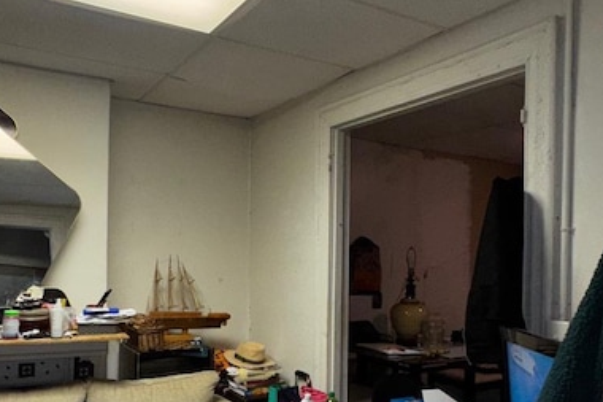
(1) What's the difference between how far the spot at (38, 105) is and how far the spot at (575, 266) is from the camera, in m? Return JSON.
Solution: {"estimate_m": 0.99}
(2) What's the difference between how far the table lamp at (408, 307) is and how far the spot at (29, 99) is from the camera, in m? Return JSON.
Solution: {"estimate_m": 1.36}
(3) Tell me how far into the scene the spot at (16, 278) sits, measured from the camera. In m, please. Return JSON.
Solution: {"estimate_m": 3.09}
